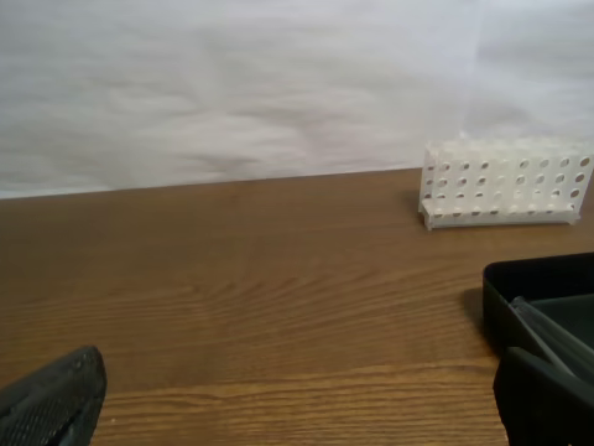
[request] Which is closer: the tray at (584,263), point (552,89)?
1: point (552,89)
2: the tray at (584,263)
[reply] 2
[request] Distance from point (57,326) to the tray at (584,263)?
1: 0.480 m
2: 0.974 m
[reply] 1
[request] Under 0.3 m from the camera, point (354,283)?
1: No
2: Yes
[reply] 1
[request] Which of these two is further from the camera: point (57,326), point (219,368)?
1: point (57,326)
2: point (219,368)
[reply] 1
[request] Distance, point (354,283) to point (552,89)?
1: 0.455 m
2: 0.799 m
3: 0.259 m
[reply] 1
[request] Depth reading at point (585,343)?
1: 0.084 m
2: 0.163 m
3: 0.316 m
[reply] 3
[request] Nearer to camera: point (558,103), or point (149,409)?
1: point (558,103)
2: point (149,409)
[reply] 2
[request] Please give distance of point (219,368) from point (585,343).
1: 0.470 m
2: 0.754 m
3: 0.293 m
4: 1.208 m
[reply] 3
